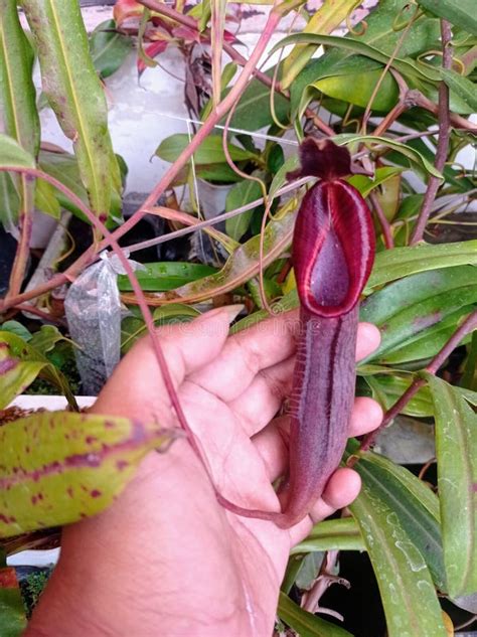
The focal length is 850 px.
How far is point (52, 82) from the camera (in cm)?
63.3
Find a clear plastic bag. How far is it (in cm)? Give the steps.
Location: (97, 320)
Edges: (92, 394), (102, 253)
Apparent size = √((102 - 92)² + (394 - 253)²) = 141 px
Actual size ≈ 11.8 cm
Distance from the camera = focal length × actual size / apparent size = 850 × 11.8 / 141 = 71.1 cm
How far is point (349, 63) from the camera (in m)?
0.685
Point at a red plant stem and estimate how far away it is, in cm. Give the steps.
Location: (204, 127)
Edges: (102, 248), (281, 16)
Apparent size = √((281 - 102)² + (248 - 16)²) = 293 px
Actual size ≈ 20.2 cm
Distance from the camera = focal length × actual size / apparent size = 850 × 20.2 / 293 = 58.6 cm
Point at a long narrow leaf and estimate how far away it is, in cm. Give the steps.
Location: (396, 565)
Edges: (358, 462), (425, 635)
Apparent size = √((425 - 358)² + (635 - 462)²) = 186 px
Actual size ≈ 12.6 cm
Distance from the camera = focal length × actual size / apparent size = 850 × 12.6 / 186 = 57.6 cm
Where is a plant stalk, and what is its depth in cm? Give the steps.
Location: (442, 139)
Edges: (418, 242), (448, 22)
Apparent size = √((448 - 418)² + (242 - 22)²) = 222 px
Actual size ≈ 17.1 cm
Distance from the camera = focal length × actual size / apparent size = 850 × 17.1 / 222 = 65.5 cm
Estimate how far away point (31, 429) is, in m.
0.448
